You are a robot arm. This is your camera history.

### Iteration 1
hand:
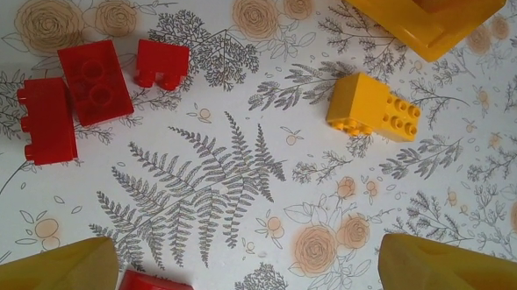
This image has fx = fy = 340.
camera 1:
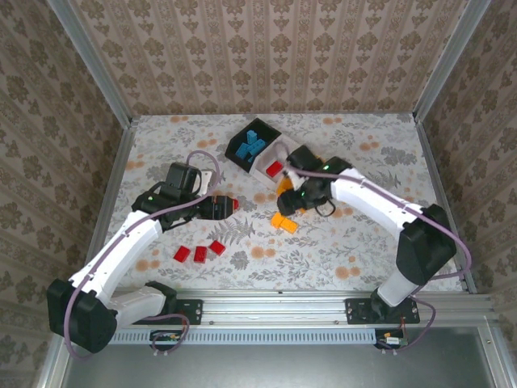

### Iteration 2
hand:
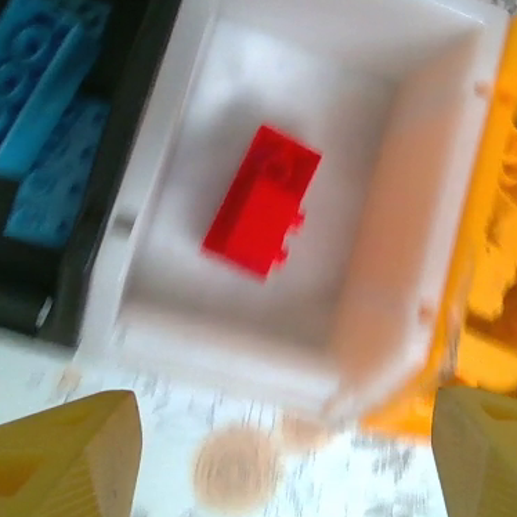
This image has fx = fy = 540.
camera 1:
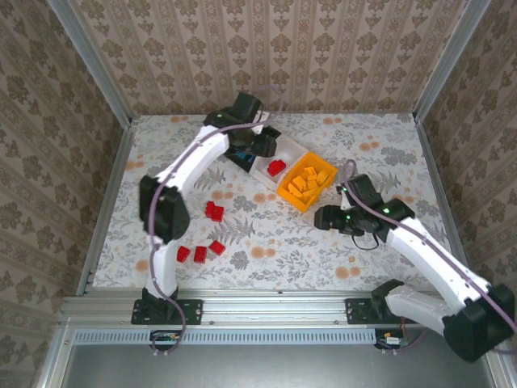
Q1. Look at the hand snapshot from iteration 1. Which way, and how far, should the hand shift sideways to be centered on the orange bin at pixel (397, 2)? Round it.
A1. Right by 0.12 meters

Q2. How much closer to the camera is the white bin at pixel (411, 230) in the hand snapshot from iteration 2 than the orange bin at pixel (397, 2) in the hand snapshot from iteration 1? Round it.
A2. 0.06 meters

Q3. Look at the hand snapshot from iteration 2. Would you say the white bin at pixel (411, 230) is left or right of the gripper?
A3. Right

